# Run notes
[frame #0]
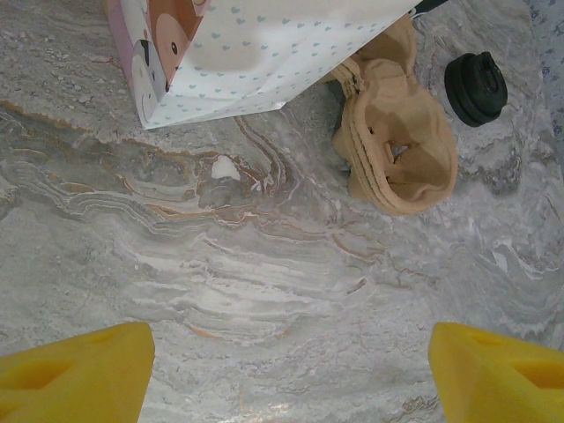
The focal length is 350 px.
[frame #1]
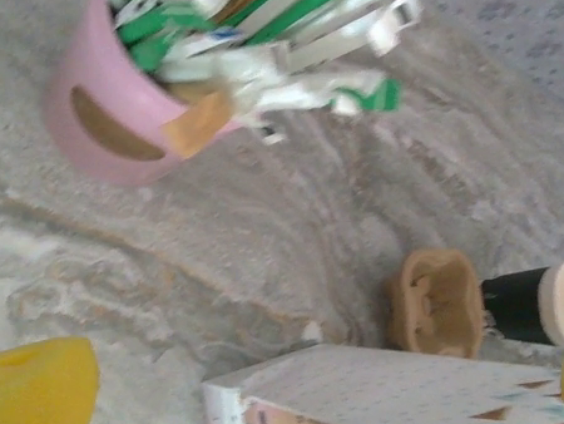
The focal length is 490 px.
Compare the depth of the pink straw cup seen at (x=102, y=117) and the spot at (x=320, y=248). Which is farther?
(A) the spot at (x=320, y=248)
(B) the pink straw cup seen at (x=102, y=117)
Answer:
A
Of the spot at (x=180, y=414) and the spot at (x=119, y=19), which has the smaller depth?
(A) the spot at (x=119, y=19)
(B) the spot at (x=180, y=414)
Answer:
A
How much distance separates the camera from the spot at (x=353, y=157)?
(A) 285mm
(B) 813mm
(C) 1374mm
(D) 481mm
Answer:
D
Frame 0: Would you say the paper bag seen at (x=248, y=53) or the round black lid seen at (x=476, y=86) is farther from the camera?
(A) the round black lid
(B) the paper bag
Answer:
A
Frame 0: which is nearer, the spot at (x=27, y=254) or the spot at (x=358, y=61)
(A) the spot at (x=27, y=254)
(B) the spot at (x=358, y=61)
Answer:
A
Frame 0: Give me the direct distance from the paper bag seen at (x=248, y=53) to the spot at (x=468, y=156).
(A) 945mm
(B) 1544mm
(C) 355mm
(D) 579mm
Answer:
C
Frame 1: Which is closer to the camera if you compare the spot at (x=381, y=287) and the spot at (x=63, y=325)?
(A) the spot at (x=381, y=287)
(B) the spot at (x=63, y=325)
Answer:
B
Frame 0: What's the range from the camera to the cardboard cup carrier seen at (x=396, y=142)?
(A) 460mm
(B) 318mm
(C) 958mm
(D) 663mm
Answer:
B
